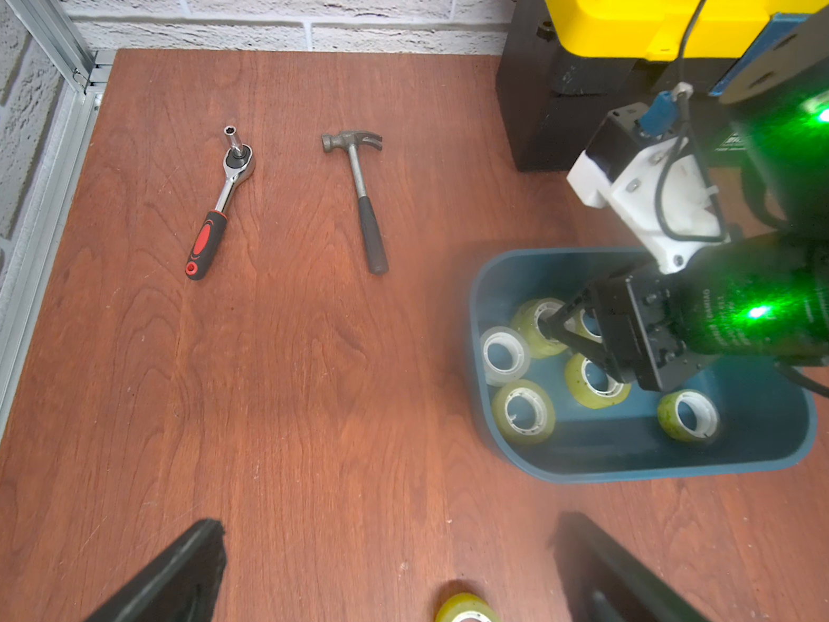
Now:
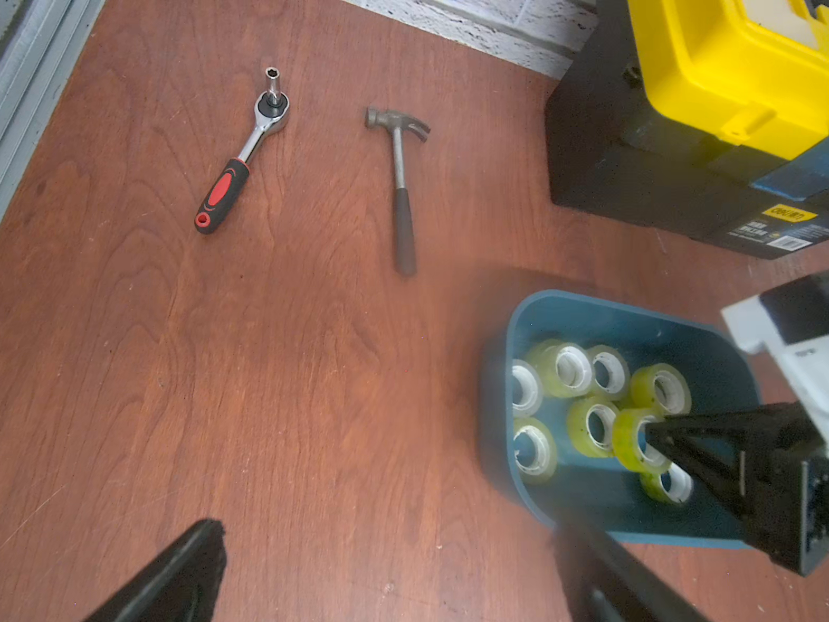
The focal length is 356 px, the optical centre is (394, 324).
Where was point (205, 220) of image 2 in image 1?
[193, 268]
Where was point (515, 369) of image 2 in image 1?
[498, 337]
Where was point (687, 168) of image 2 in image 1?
[633, 97]
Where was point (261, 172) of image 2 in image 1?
[238, 216]
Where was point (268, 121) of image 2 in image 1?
[236, 171]
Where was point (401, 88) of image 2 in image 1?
[352, 109]
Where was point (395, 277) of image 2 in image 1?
[370, 278]
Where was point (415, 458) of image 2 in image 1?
[412, 440]
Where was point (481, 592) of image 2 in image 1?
[499, 560]
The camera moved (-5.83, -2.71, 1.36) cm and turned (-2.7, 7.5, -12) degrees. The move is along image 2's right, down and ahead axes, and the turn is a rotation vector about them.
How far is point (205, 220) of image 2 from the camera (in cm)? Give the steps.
Same point in image 1: (193, 268)
Lens distortion: small
Without the rotation = (193, 268) rotated by (2.7, -7.5, 12) degrees = (144, 195)
Parallax in x = 144 - 205 = -61 px
Pixels from centre = 144 - 394 = -250 px
Depth = (focal length · move right - pixels from centre · move ahead) / parallax = (356 · (-5.83) - (-250) · 1.36) / (-61) = (-2075.48 - (-340)) / (-61) = -1735.48 / (-61) = 28.5 cm
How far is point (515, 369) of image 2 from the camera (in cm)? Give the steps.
Same point in image 1: (498, 337)
Lens distortion: small
Without the rotation = (498, 337) rotated by (2.7, -7.5, 12) degrees = (446, 336)
Parallax in x = 446 - 515 = -69 px
Pixels from centre = 446 - 394 = 52 px
Depth = (focal length · move right - pixels from centre · move ahead) / parallax = (356 · (-5.83) - 52 · 1.36) / (-69) = (-2075.48 - 70.72) / (-69) = -2146.2 / (-69) = 31.1 cm
